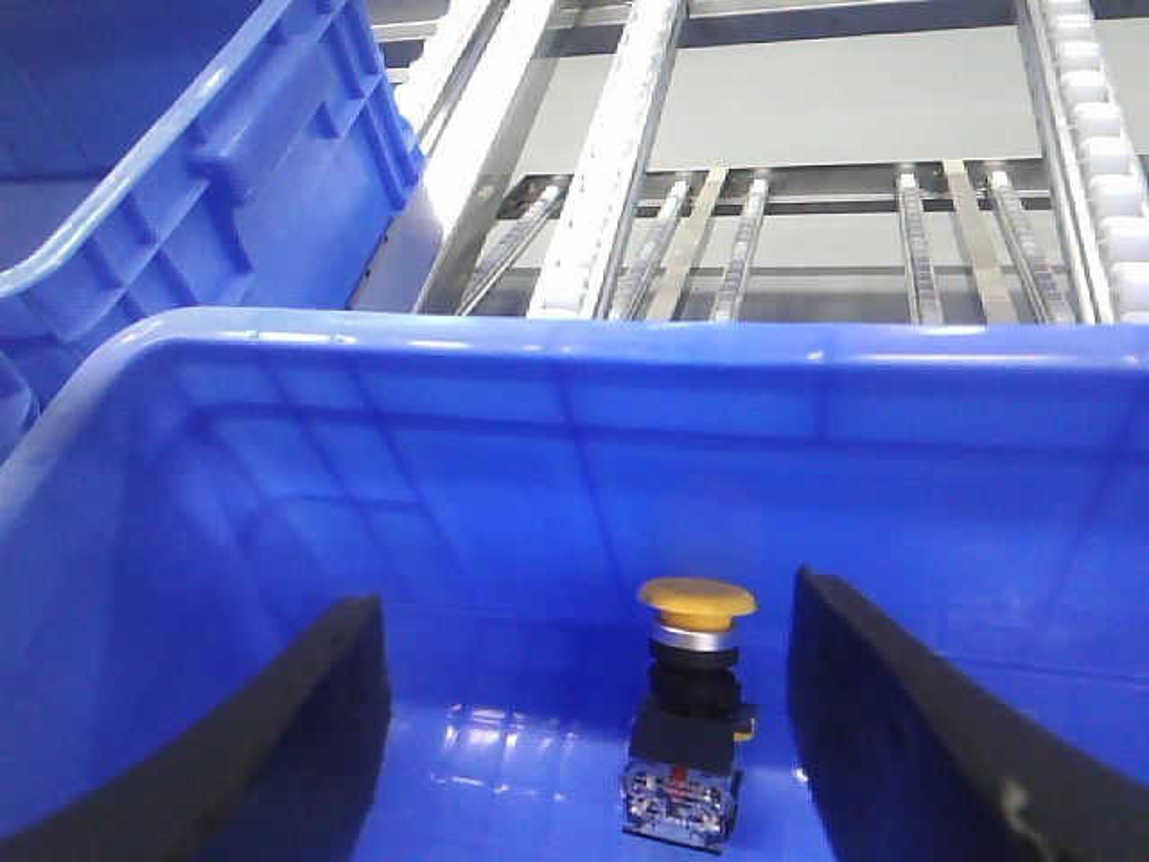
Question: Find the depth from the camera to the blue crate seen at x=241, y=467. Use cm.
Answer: approximately 29.0 cm

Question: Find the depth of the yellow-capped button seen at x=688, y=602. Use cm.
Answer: approximately 26.7 cm

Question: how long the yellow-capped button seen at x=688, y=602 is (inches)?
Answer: approximately 1.3 in

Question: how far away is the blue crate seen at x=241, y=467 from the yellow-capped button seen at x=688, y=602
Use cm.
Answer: approximately 15.1 cm

